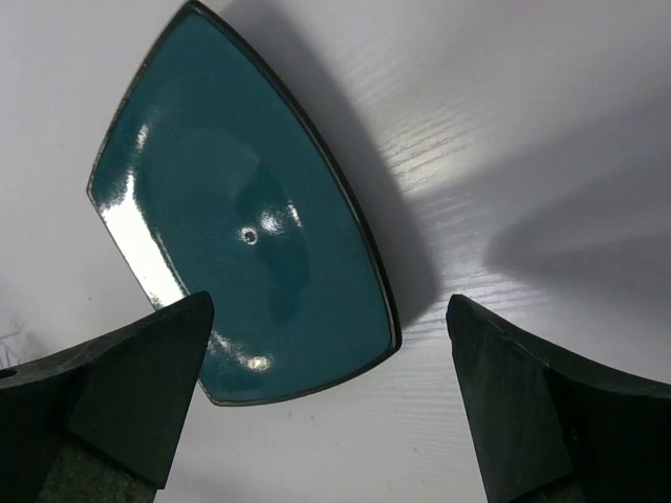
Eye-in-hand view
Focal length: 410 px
**Question:** How far is the spot at (x=218, y=167) from where the picture was taken (inches)? Digits only.
**Answer:** 7.4

**Question:** Compare the spot at (x=158, y=158) with the spot at (x=146, y=397): which one is closer to the camera?
**Answer:** spot at (x=146, y=397)

**Question:** Check whether the distance from the camera to the teal plate at (x=328, y=314) is below 5 inches.
**Answer:** nope

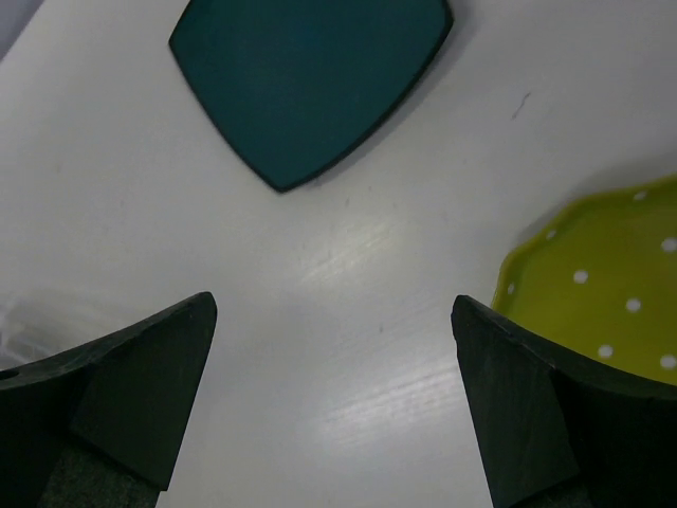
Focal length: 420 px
**Question:** How far is the dotted plate at (x=603, y=286) from where the picture was taken (inches)? Digits only.
**Answer:** 9.7

**Question:** Compare the spot at (x=4, y=108) with the teal plate at (x=307, y=74): which one is closer to the camera?
**Answer:** teal plate at (x=307, y=74)

**Question:** Check whether the distance from the camera to the spot at (x=391, y=356) is below 20 inches.
**Answer:** yep

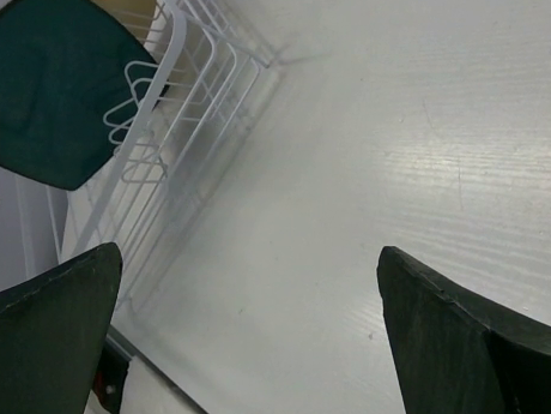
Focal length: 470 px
**Question:** How far is the teal plate at (x=38, y=89) from where the picture was taken (inches)? Digits only.
**Answer:** 17.2

**Question:** Compare the white table at (x=411, y=89) with the spot at (x=54, y=299): which one is closer to the camera?
**Answer:** spot at (x=54, y=299)

**Question:** Check whether the distance from the camera to the spot at (x=193, y=166) is below 30 inches.
**Answer:** yep

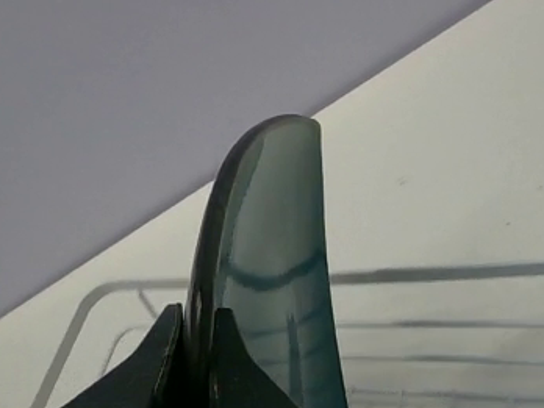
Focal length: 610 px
**Question:** How far is the glossy dark teal plate at (x=274, y=246) from where the picture was taken (inches)? Digits only.
**Answer:** 7.4

**Question:** Compare the spot at (x=11, y=338) with the spot at (x=366, y=365): which one is closer to the camera?
**Answer:** spot at (x=366, y=365)

**Question:** Check whether the distance from the camera to the spot at (x=463, y=247) is below 20 inches.
**Answer:** yep

